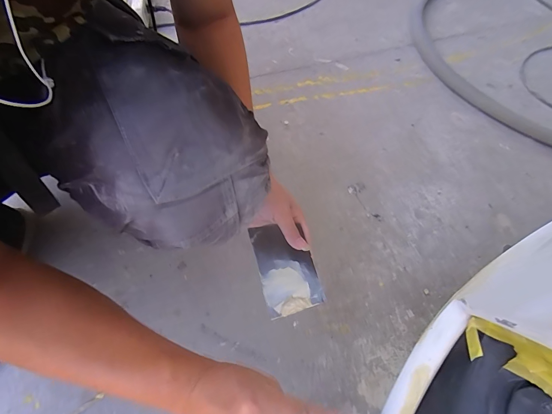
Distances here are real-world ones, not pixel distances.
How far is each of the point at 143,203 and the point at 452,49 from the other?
3.068 feet

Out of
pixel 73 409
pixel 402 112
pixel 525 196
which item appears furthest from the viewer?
pixel 402 112

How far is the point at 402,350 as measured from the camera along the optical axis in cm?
51.6

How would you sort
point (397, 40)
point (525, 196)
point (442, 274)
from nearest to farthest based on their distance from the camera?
1. point (442, 274)
2. point (525, 196)
3. point (397, 40)

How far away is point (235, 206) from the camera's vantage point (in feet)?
0.88

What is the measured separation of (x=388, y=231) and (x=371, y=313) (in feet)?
0.53

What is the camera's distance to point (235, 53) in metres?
0.44

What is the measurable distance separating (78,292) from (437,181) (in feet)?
2.12

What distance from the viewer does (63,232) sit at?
60.1cm

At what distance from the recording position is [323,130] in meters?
0.73

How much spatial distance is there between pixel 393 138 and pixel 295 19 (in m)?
0.47

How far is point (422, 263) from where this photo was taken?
578mm

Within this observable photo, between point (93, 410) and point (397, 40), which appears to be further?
point (397, 40)

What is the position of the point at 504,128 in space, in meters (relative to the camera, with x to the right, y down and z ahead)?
(0.513, -0.175, 0.708)

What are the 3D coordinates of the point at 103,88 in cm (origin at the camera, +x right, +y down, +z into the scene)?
(-13.9, -9.6, 26.0)

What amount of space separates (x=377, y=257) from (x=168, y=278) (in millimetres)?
378

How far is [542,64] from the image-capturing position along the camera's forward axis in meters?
0.80

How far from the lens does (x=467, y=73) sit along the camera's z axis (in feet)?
2.62

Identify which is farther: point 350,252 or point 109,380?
point 350,252

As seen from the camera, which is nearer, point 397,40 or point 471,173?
point 471,173

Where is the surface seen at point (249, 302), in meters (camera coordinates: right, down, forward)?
(-0.046, 0.164, 0.551)

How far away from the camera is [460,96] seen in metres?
0.76

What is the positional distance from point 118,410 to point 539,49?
1.23m
